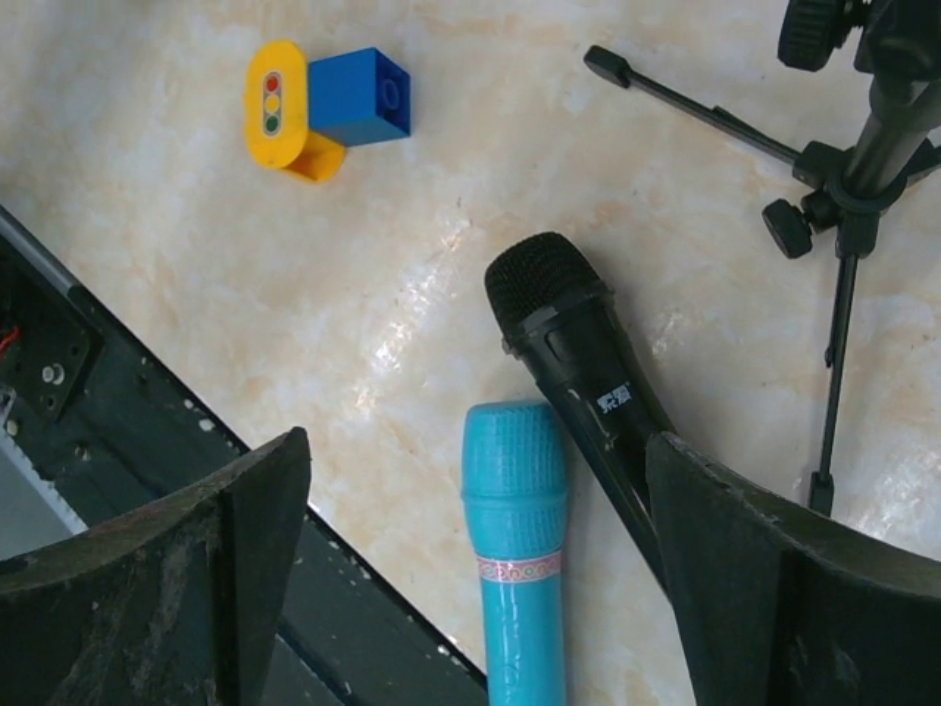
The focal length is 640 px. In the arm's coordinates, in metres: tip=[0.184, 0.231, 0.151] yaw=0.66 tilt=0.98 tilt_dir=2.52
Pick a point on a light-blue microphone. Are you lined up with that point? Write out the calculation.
Light-blue microphone: pixel (513, 449)
Where the gripper would land if lowered vertically: (583, 424)
Offset right in the picture ≈ -0.027 m
Offset up in the picture ≈ -0.011 m
Picture right, in the arm's axes = (cos(yaw), sin(yaw)) = (cos(0.66), sin(0.66)) = (0.790, 0.613)
Picture up, in the arm's axes = (-sin(yaw), cos(yaw)) = (-0.613, 0.790)
Move = offset right × picture right + offset up × picture up = -0.027 × (0.790, 0.613) + (-0.011) × (-0.613, 0.790) = (-0.015, -0.025) m
Goal = tip + move = (0.184, 0.231) + (-0.015, -0.025) = (0.169, 0.206) m
Distance to move = √((-0.015)² + (-0.025)²) = 0.029 m
Lined up (within 0.02 m)? 0.029 ≥ 0.02, so no
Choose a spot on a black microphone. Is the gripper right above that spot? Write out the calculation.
Black microphone: pixel (547, 293)
Where the gripper would land if lowered vertically: (583, 424)
Offset right in the picture ≈ -0.011 m
Offset up in the picture ≈ 0.049 m
Picture right, in the arm's axes = (cos(yaw), sin(yaw)) = (cos(0.66), sin(0.66)) = (0.790, 0.613)
Picture up, in the arm's axes = (-sin(yaw), cos(yaw)) = (-0.613, 0.790)
Move = offset right × picture right + offset up × picture up = -0.011 × (0.790, 0.613) + 0.049 × (-0.613, 0.790) = (-0.039, 0.032) m
Goal = tip + move = (0.184, 0.231) + (-0.039, 0.032) = (0.145, 0.263) m
Distance to move = √((-0.039)² + 0.032²) = 0.050 m
Lined up (within 0.02 m)? 0.050 ≥ 0.02, so no
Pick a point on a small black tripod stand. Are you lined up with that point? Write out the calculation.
Small black tripod stand: pixel (937, 43)
Where the gripper would land if lowered vertically: (583, 424)
Offset right in the picture ≈ 0.082 m
Offset up in the picture ≈ 0.054 m
Picture right, in the arm's axes = (cos(yaw), sin(yaw)) = (cos(0.66), sin(0.66)) = (0.790, 0.613)
Picture up, in the arm's axes = (-sin(yaw), cos(yaw)) = (-0.613, 0.790)
Move = offset right × picture right + offset up × picture up = 0.082 × (0.790, 0.613) + 0.054 × (-0.613, 0.790) = (0.032, 0.093) m
Goal = tip + move = (0.184, 0.231) + (0.032, 0.093) = (0.216, 0.324) m
Distance to move = √(0.032² + 0.093²) = 0.098 m
Lined up (within 0.02 m)? 0.098 ≥ 0.02, so no
